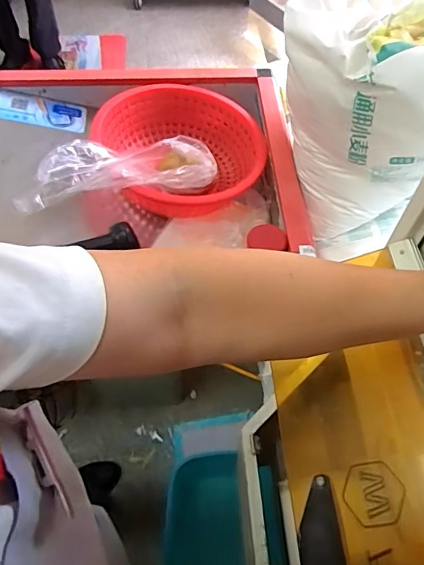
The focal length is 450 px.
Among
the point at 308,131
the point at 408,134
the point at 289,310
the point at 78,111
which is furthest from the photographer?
the point at 78,111

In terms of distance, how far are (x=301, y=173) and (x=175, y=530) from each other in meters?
0.931

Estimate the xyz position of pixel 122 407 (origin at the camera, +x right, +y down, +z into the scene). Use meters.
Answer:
(-0.263, 0.365, 1.415)

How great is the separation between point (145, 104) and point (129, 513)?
1.058 meters

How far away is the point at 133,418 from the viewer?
1.402m

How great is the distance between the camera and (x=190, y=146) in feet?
2.629

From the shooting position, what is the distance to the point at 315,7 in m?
0.613

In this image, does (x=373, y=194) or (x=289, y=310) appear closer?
(x=289, y=310)

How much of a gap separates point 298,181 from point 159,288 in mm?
616

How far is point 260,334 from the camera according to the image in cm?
29.0

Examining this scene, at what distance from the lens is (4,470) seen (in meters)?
0.268

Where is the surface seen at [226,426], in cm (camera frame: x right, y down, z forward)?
(4.3, 38.6, 127.9)

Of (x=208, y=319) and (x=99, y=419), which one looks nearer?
(x=208, y=319)

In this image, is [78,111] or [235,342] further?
[78,111]

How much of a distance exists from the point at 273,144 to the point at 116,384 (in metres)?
0.888

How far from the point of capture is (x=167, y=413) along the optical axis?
1.408 meters

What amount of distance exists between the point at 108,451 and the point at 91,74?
1.012 m

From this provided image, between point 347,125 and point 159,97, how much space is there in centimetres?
47.8

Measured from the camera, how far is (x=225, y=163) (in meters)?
1.004

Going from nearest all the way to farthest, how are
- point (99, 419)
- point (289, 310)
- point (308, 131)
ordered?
1. point (289, 310)
2. point (308, 131)
3. point (99, 419)

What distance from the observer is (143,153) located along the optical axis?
771 millimetres

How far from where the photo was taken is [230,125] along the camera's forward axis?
96.2cm

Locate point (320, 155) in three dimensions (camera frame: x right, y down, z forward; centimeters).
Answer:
(18.6, -22.0, 73.8)
